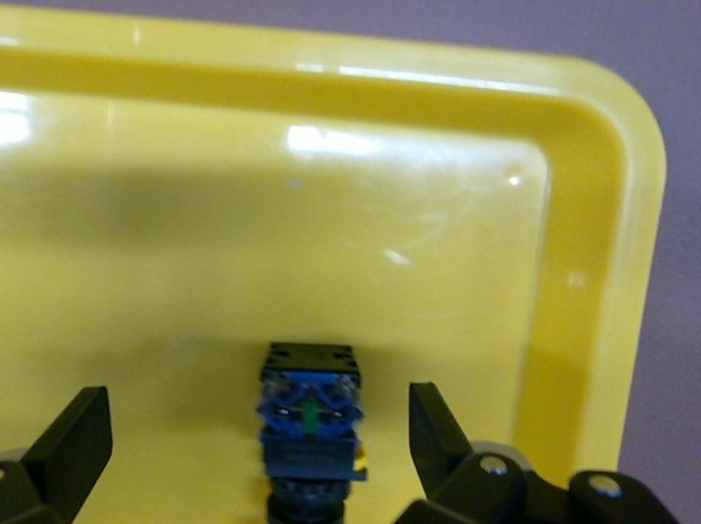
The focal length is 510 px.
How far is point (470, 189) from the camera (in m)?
0.189
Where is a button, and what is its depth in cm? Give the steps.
Pixel: (312, 411)
Opposite edges: (259, 436), (355, 430)
Apparent size = √((355 − 259)² + (436 − 430)²) = 96 px
Real size ≈ 3.3 cm
Depth = focal length × real size ÷ apparent size = 510 × 3.3 ÷ 96 = 17.5 cm
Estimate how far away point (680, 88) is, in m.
0.184
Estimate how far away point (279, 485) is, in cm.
17.6
